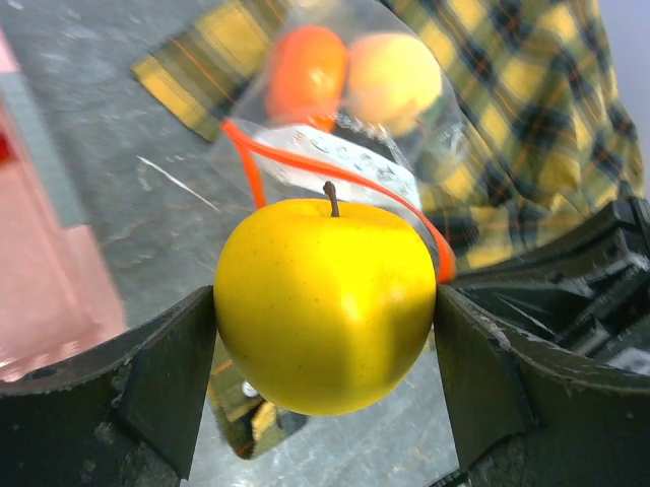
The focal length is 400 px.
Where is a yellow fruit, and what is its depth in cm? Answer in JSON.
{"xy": [323, 296], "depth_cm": 10.9}
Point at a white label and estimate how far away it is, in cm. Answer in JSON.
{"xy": [306, 141], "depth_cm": 24.6}
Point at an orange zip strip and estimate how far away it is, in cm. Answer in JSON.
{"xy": [245, 144], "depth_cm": 22.7}
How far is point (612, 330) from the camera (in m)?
0.219
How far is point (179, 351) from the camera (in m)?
0.108
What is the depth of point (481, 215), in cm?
46.0
